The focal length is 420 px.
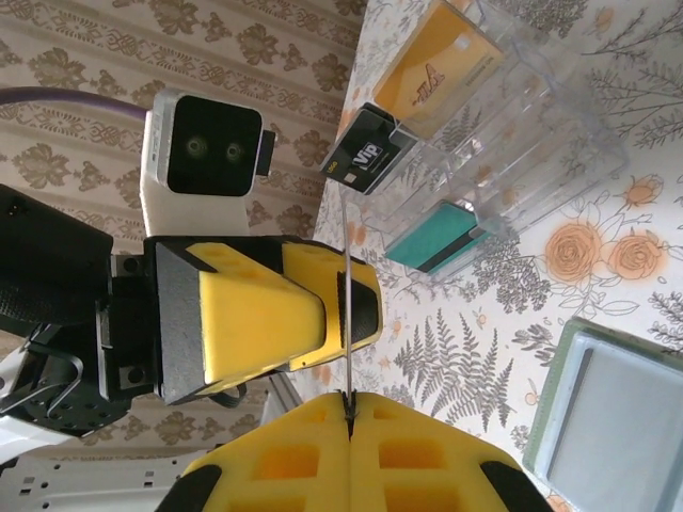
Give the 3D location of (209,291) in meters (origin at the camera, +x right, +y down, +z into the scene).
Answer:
(-0.041, 0.011, 0.126)

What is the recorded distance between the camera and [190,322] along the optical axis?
0.133m

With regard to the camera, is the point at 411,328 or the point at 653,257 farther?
the point at 411,328

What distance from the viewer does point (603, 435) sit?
0.230m

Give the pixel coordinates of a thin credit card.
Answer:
(347, 289)

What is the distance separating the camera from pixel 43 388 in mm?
250

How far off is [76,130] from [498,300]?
65.4cm

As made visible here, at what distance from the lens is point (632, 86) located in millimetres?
259

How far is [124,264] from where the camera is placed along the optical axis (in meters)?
0.169

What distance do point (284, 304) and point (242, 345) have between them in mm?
17

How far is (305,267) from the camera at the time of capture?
17.4 centimetres

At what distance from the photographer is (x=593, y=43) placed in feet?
0.947

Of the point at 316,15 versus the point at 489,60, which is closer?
the point at 489,60

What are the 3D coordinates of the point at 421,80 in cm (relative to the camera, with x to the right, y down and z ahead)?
(5.5, -12.6, 29.9)

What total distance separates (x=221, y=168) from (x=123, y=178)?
573 millimetres

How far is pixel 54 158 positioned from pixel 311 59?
449mm

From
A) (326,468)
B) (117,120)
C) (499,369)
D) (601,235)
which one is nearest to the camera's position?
(326,468)

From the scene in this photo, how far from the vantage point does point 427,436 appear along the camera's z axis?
7.0 centimetres
